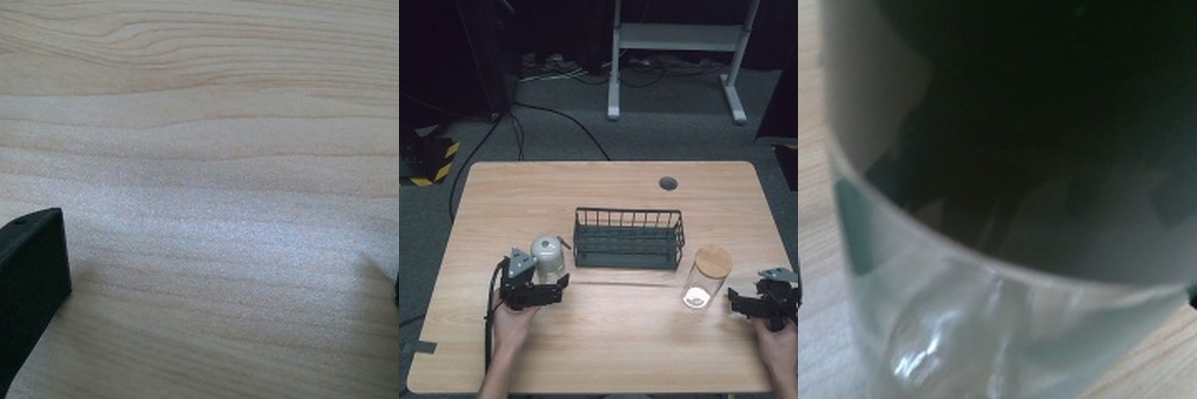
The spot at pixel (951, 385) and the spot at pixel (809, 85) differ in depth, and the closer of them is the spot at pixel (951, 385).
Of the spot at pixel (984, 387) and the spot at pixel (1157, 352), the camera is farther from the spot at pixel (1157, 352).
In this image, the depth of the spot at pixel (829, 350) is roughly 14.3 centimeters.
